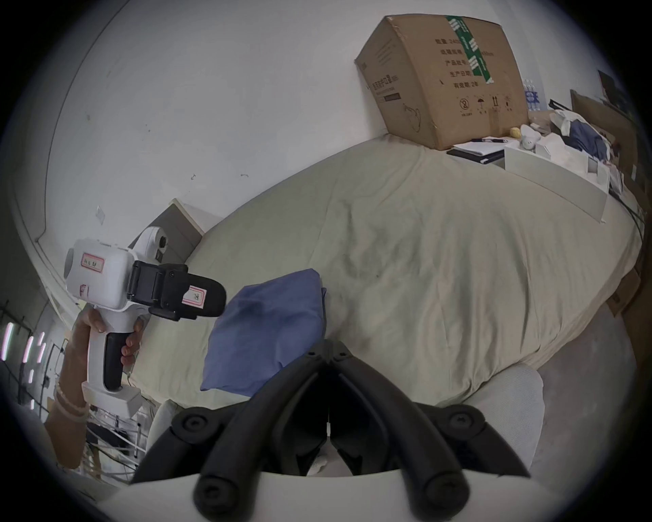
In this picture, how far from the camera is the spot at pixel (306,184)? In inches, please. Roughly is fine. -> 31 in, roughly.
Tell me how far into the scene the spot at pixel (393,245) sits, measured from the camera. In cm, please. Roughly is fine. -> 31 cm, roughly.
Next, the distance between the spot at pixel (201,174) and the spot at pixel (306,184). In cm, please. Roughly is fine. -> About 85 cm apart.
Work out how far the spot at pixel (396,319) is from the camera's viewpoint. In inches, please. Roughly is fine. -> It's about 9 in away.
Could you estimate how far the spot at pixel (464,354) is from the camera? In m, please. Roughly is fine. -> Estimated at 0.15 m.
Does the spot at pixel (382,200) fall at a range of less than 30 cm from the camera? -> No.
